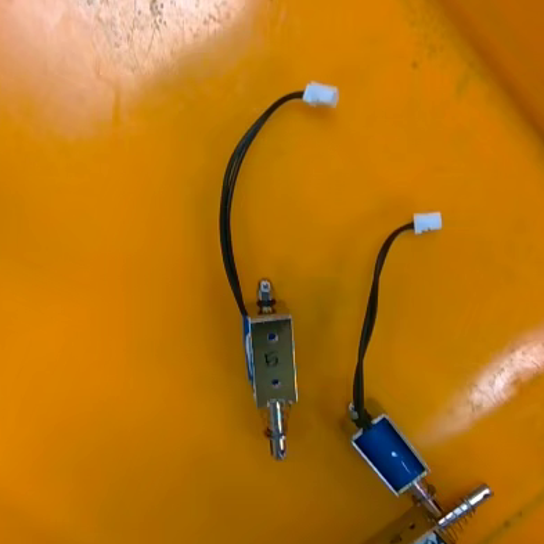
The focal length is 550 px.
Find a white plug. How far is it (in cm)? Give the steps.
Pixel: (313, 93)
Endpoints: (303, 93), (338, 95)
Apparent span = √((338 − 303)² + (95 − 93)²) = 35 px
Actual span ≈ 1.0 cm
Depth = focal length × actual span ÷ apparent span = 550 × 1.0 ÷ 35 = 15.7 cm
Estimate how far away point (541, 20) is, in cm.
14.0
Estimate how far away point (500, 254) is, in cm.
17.9
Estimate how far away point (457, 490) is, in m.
0.21
